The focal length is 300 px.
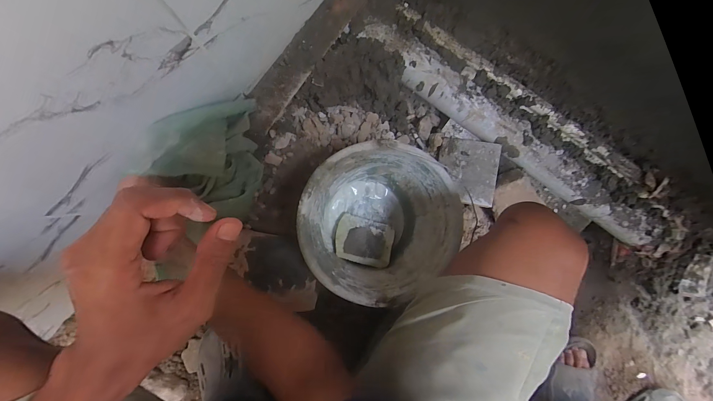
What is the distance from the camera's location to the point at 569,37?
20.67 inches

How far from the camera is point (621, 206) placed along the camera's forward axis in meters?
0.651

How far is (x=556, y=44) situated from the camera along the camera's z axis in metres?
0.544

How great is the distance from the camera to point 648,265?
0.724m

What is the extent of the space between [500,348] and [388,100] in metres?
0.511

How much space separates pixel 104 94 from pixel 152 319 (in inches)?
9.08

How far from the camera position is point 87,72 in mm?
260

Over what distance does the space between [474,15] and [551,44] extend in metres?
0.151

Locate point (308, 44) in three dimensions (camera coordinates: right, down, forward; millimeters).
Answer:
(-90, -293, 570)

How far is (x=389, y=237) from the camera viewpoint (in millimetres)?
595

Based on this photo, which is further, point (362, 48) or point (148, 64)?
point (362, 48)

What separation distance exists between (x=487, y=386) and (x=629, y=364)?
27.33 inches

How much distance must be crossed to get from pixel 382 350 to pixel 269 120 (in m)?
0.436

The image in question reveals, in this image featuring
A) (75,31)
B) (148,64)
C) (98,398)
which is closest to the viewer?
(98,398)

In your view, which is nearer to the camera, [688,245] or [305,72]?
[305,72]

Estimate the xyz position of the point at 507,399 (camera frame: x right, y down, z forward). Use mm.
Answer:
(157, 206, 316)

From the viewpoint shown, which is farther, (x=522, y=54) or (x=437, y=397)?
(x=522, y=54)

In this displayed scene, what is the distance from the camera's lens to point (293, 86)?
22.51 inches

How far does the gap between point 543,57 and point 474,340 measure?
53.2 cm

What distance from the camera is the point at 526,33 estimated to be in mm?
558

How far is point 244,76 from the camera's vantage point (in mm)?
508

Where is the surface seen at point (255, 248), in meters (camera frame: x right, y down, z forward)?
(-0.187, 0.089, 0.562)

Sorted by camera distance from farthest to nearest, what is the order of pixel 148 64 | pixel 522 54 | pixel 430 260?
pixel 522 54, pixel 430 260, pixel 148 64
